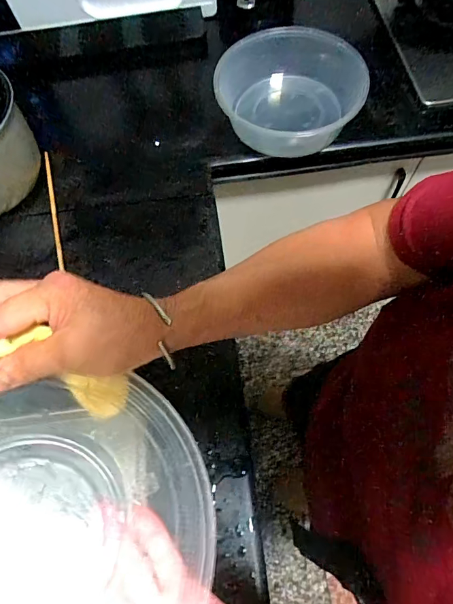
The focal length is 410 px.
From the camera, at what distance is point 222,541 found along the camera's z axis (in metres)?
0.461

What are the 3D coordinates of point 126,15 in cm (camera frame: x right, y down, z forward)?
(-19.2, -55.1, 75.6)

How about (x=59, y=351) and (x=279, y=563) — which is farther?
(x=279, y=563)

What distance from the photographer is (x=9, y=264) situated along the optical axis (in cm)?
61.7

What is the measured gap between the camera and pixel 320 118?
65.7 centimetres

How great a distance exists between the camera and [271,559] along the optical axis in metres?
1.128

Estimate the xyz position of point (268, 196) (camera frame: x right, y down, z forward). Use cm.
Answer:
(8.4, -21.2, 80.2)

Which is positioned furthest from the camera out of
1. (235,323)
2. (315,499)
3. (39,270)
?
(39,270)

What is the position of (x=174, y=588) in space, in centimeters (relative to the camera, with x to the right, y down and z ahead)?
(-3.5, 19.2, 28.8)

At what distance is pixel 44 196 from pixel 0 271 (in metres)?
0.131

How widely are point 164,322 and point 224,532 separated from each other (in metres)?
0.297

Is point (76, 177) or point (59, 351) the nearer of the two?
point (59, 351)

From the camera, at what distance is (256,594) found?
0.442m

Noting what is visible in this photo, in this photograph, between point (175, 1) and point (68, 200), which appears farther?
point (175, 1)

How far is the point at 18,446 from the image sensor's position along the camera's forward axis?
0.931ft

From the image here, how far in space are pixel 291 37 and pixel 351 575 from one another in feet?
2.434

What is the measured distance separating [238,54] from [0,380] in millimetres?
619

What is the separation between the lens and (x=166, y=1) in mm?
748

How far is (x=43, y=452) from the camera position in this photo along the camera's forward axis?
0.290 metres

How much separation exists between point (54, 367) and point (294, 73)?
2.116ft

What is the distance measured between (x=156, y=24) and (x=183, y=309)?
0.720 metres

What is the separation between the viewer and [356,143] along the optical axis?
641 millimetres

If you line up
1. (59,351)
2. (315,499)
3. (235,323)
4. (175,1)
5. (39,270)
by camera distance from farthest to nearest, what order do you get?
(175,1)
(39,270)
(315,499)
(235,323)
(59,351)
